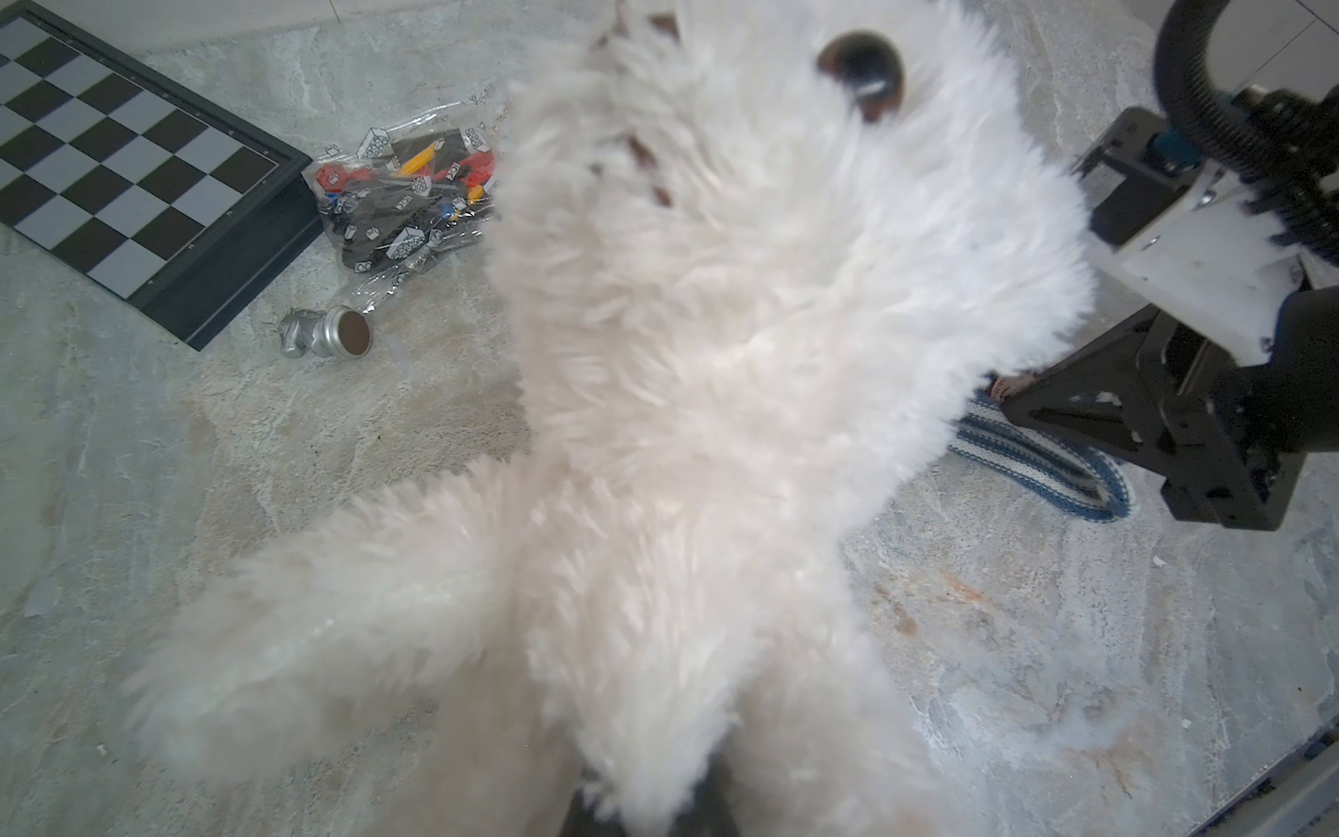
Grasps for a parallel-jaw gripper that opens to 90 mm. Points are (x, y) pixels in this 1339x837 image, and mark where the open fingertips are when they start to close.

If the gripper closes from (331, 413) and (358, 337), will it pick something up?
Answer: No

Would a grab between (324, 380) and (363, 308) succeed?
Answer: Yes

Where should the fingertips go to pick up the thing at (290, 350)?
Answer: [[305, 304], [362, 370]]

